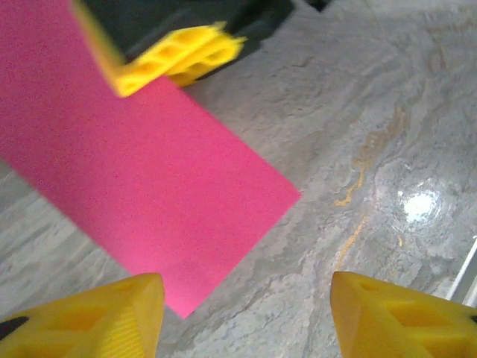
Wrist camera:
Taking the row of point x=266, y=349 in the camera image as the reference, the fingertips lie above it.
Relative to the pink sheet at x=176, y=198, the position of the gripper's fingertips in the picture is lower.
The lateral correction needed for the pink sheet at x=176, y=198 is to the left.
